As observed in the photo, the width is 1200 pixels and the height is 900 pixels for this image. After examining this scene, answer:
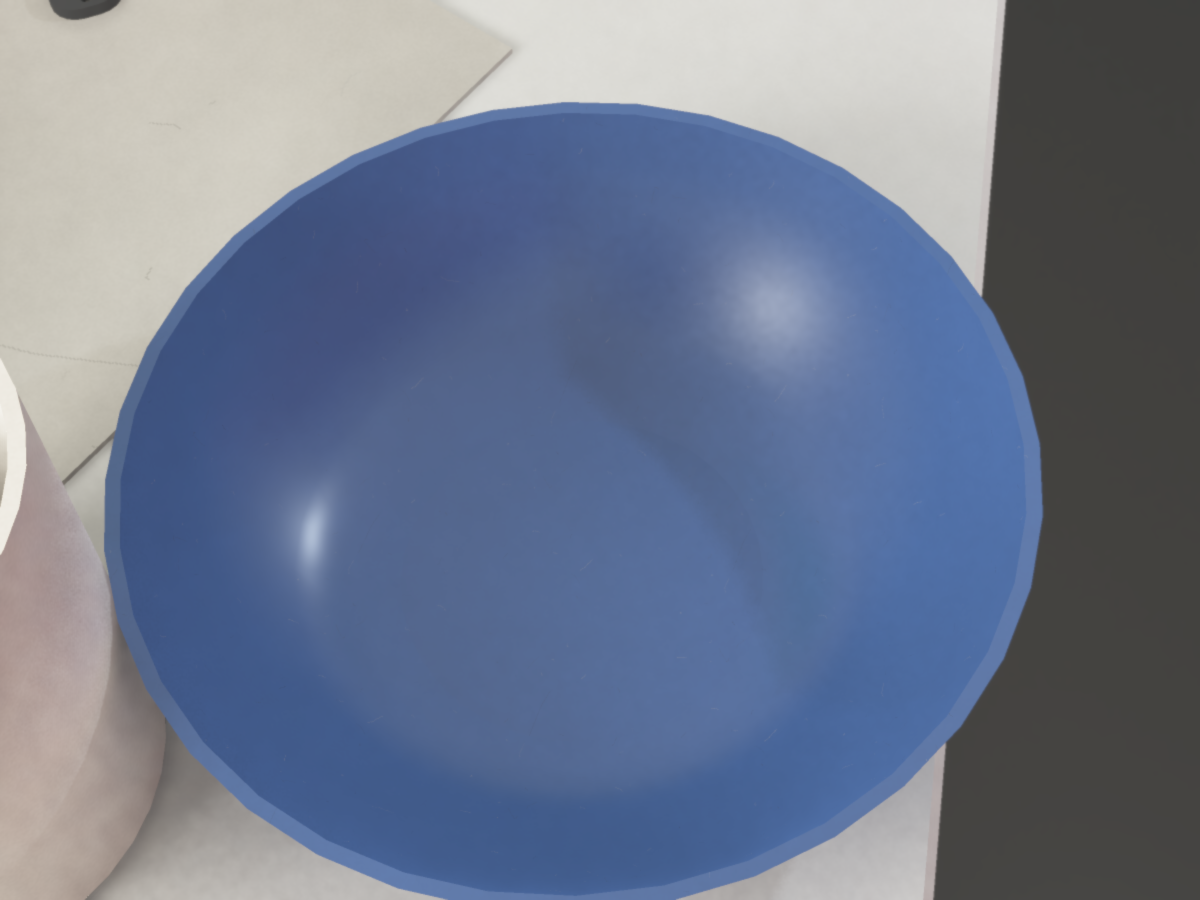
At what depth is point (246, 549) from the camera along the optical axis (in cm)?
44.2

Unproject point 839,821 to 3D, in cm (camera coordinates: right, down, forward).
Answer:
(4.1, 6.4, 37.6)

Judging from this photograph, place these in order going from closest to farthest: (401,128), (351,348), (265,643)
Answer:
(265,643) < (351,348) < (401,128)

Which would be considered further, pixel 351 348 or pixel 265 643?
pixel 351 348

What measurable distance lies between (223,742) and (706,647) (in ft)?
0.336

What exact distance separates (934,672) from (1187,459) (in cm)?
79.2

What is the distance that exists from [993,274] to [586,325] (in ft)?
2.576

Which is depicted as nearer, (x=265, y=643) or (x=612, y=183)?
(x=265, y=643)

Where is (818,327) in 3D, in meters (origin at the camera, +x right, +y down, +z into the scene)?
(0.046, -0.026, 0.461)

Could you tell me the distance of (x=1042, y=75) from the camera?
1300mm

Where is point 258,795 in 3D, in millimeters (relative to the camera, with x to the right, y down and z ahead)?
(-60, 60, 383)

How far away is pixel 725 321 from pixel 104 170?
157mm

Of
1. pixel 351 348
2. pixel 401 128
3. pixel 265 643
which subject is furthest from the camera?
pixel 401 128

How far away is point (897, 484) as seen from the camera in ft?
1.459

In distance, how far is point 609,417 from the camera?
0.474 m

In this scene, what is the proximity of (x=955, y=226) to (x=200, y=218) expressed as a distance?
175mm

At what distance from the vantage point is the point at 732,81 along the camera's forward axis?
1.730ft

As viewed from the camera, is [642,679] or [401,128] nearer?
[642,679]

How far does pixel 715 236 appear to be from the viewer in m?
0.468

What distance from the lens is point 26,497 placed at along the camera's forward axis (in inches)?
13.81

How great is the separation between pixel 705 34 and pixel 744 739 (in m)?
0.190

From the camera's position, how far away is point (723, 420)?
0.471m

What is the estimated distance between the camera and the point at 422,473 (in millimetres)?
468
